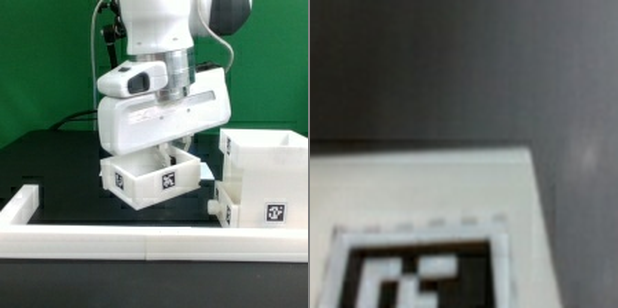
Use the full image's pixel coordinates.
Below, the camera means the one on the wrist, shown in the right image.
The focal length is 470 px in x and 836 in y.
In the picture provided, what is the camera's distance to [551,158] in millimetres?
136

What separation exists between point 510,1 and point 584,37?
0.073ft

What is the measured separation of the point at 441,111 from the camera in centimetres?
12.8

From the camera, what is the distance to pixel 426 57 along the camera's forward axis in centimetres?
12.4

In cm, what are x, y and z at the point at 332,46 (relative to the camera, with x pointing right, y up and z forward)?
(-3.4, 1.6, 12.0)

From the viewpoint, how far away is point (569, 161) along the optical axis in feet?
0.449

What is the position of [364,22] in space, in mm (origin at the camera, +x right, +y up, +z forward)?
(-25, 19, 120)

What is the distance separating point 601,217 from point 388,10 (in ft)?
0.238

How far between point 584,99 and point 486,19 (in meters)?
0.032

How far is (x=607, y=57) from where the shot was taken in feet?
0.436

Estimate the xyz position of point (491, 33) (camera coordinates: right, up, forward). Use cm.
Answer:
(0.8, 1.8, 12.6)

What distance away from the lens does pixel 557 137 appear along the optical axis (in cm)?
13.5

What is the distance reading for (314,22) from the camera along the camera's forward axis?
118mm

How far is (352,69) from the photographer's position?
12.2cm

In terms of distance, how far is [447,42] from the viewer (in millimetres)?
124
